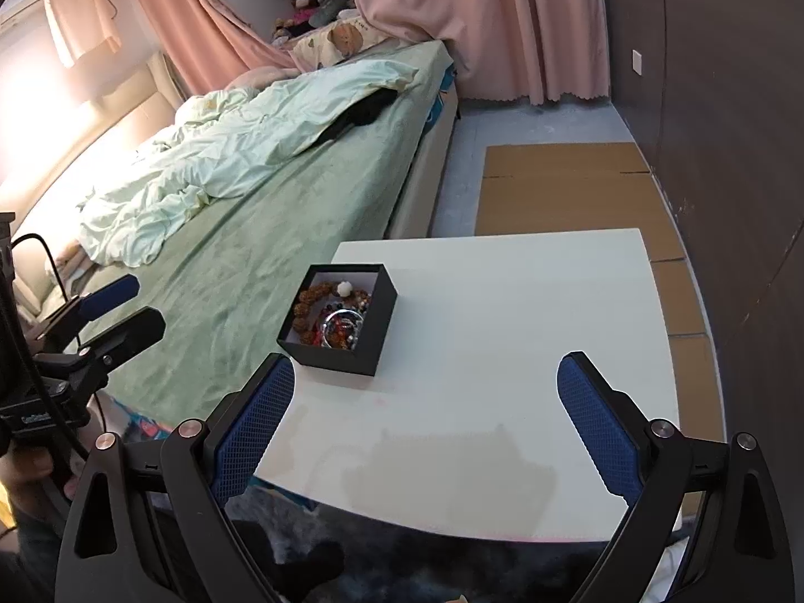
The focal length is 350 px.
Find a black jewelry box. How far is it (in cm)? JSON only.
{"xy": [361, 360], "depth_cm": 33.7}
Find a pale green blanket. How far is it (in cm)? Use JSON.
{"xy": [225, 279], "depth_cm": 55.4}
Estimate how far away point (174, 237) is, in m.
0.763
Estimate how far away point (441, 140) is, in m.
1.230
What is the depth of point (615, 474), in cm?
6.4
